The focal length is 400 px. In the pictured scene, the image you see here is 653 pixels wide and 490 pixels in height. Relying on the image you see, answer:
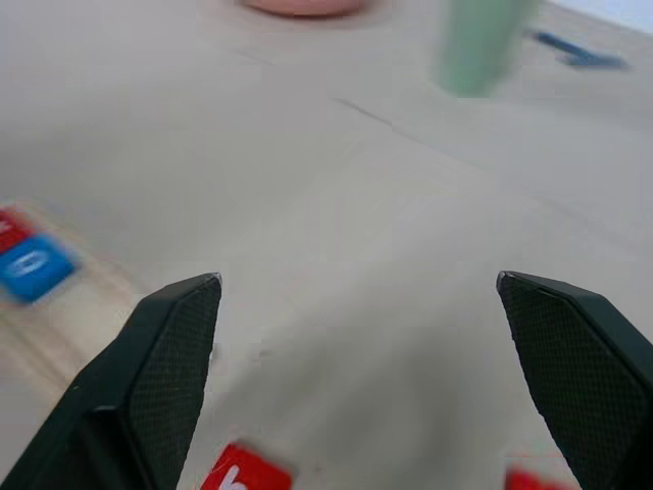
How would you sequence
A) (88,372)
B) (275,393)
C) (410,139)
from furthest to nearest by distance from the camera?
(410,139)
(275,393)
(88,372)

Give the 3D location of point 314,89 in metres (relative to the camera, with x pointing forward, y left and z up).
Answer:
(0.341, 0.005, 0.132)

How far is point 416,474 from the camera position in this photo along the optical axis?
0.504ft

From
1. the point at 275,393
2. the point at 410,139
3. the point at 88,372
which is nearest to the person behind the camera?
the point at 88,372

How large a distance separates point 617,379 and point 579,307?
0.047 ft

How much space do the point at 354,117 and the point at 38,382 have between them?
25.9 centimetres

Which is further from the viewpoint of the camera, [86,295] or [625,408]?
[86,295]

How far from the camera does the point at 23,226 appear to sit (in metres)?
0.225

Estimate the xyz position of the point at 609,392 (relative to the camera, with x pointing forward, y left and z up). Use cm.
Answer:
(6.4, -4.6, -2.4)

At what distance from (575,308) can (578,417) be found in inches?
0.77

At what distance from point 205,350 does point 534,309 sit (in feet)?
0.236

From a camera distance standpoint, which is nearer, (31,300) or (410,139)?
(31,300)

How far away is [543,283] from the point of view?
0.279ft

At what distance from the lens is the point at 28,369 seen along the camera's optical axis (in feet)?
0.598

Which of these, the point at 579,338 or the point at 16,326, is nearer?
the point at 579,338

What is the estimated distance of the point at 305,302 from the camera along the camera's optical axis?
210mm

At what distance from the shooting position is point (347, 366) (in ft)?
0.615

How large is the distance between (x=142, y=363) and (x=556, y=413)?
77 millimetres

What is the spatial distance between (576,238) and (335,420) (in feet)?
0.611

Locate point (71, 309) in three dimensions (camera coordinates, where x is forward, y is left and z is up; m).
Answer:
(0.200, 0.125, -0.032)

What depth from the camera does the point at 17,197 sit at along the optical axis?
0.801 ft

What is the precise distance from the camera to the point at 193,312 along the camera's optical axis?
0.268ft

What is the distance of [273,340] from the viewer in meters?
0.197
